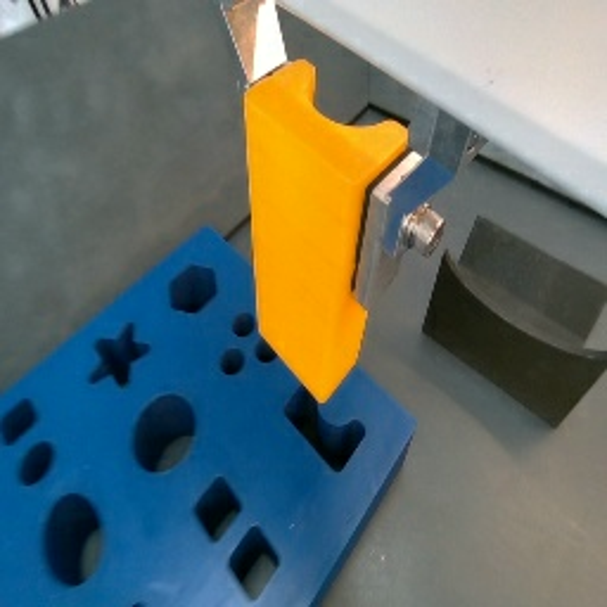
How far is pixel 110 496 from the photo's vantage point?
0.228 m

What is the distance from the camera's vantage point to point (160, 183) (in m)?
0.367

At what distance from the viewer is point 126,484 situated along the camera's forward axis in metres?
0.232

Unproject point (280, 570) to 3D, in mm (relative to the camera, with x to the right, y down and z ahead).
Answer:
(-9, 111, 206)

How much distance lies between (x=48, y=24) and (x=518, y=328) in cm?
43.0

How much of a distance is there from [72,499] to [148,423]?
5.6cm

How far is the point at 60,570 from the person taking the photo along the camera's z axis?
0.727ft

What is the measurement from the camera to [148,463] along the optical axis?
26.7 cm

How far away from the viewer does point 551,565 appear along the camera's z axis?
24.7 cm

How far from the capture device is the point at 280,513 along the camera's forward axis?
221mm

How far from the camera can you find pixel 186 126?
1.258 feet

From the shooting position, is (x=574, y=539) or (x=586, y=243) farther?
(x=586, y=243)

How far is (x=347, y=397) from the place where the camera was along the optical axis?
0.257 meters

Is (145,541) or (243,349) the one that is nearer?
(145,541)

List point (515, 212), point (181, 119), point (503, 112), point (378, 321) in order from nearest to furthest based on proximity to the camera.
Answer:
point (503, 112)
point (378, 321)
point (181, 119)
point (515, 212)

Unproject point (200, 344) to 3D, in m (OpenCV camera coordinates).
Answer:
(-0.073, 0.022, 0.283)

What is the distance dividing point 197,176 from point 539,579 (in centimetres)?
38.4

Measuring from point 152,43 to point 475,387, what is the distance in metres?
0.391

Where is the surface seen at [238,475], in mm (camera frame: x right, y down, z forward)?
(-37, 80, 233)

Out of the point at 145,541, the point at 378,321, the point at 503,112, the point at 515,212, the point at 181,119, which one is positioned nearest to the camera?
the point at 503,112

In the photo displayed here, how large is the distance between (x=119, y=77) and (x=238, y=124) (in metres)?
0.123

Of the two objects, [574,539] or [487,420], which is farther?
[487,420]

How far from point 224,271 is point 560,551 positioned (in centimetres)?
29.2
